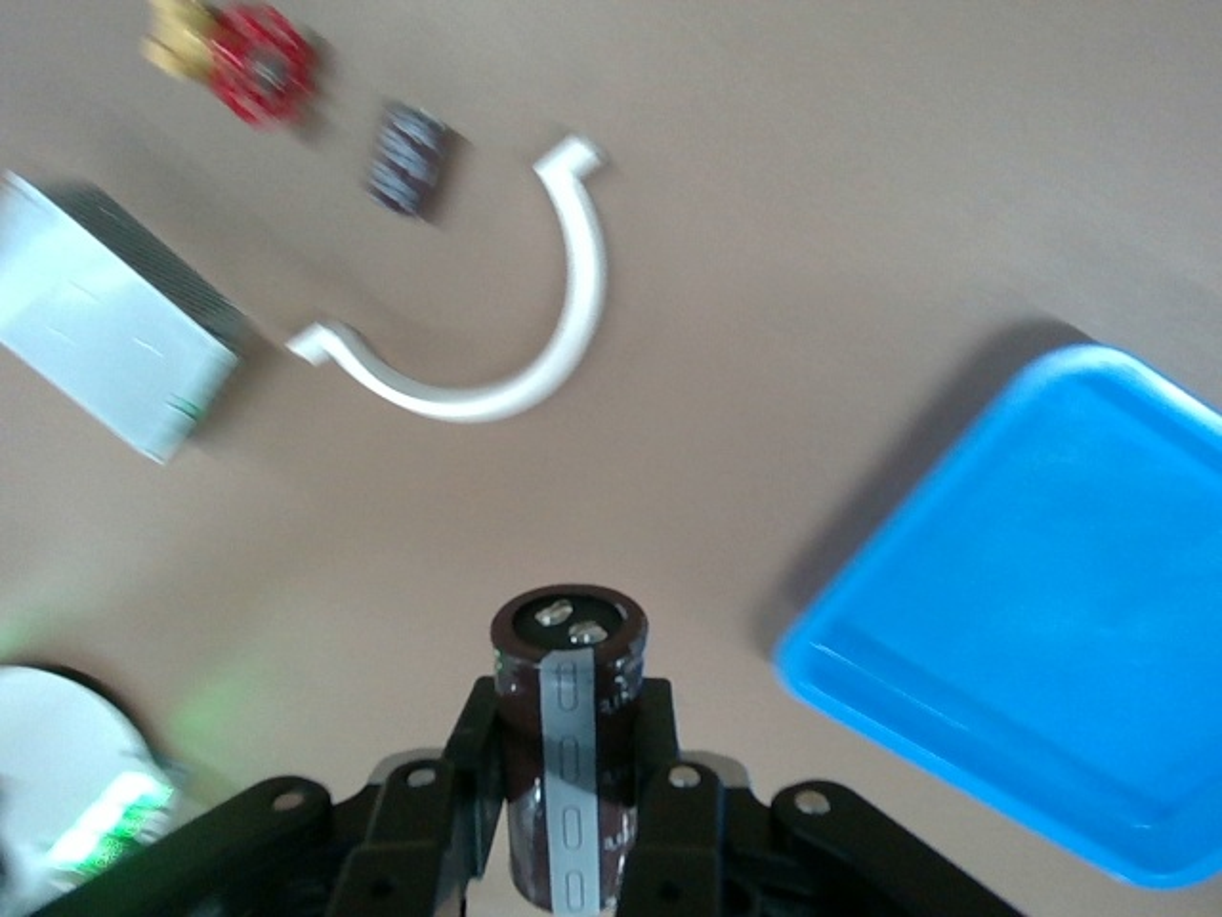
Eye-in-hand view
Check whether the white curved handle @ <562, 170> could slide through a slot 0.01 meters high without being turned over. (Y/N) N
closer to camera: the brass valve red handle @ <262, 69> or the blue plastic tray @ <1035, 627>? It looks like the brass valve red handle is nearer.
